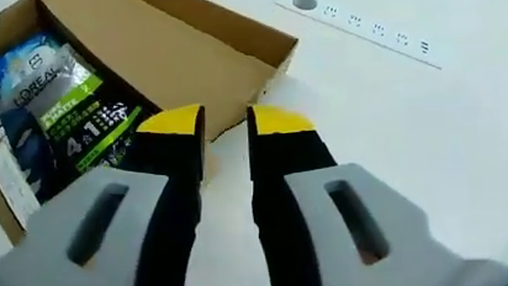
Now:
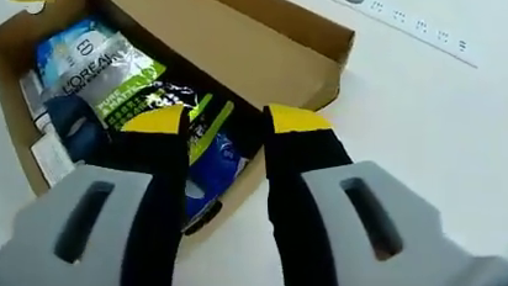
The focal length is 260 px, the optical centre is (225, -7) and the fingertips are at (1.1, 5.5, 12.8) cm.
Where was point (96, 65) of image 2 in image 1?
[43, 79]
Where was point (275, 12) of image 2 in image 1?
[215, 22]
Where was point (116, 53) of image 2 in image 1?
[61, 67]
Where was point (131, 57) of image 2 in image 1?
[73, 71]
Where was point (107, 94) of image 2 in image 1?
[50, 107]
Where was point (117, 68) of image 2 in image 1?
[61, 81]
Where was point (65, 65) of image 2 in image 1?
[18, 79]
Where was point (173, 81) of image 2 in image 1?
[106, 95]
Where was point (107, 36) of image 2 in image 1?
[56, 50]
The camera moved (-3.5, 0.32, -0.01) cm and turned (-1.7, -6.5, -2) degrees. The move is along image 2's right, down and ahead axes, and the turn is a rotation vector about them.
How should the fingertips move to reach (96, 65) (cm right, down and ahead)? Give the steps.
Match in image 1: (43, 79)
Lens distortion: too large to triangulate
Depth by eye ~ 22.5 cm
Right of the camera ~ -12.5 cm
Down from the camera ~ 7.1 cm
Offset = (right, down, depth) - fingertips = (-12.5, 7.1, 22.5) - (1.1, 5.5, 12.8) = (-13.6, 1.6, 9.7) cm
Would the fingertips close on that exact spot? no
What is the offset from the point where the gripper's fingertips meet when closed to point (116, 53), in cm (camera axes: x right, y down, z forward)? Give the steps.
Match in image 1: (61, 67)
Lens distortion: too large to triangulate
Depth by eye ~ 23.6 cm
Right of the camera ~ -10.7 cm
Down from the camera ~ 6.0 cm
Offset = (right, down, depth) - fingertips = (-10.7, 6.0, 23.6) - (1.1, 5.5, 12.8) = (-11.8, 0.5, 10.8) cm
Would the fingertips close on that exact spot? no
